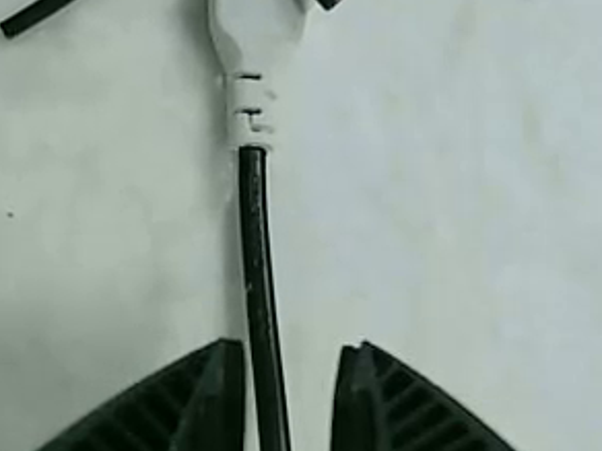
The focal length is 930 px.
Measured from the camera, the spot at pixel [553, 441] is 18.0cm away.
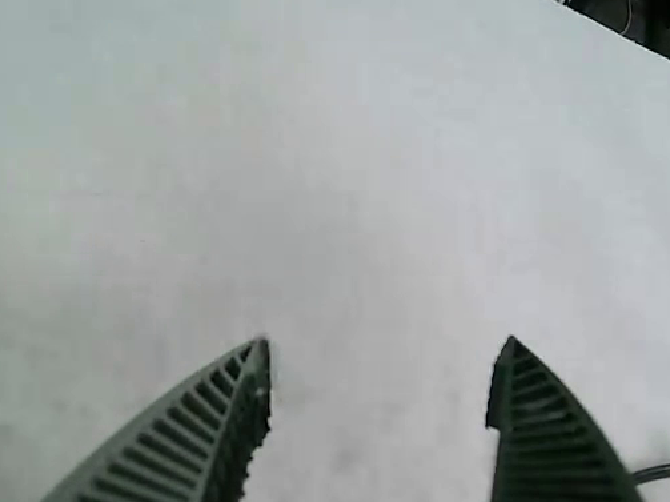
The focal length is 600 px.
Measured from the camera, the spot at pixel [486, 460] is 20.2cm away.
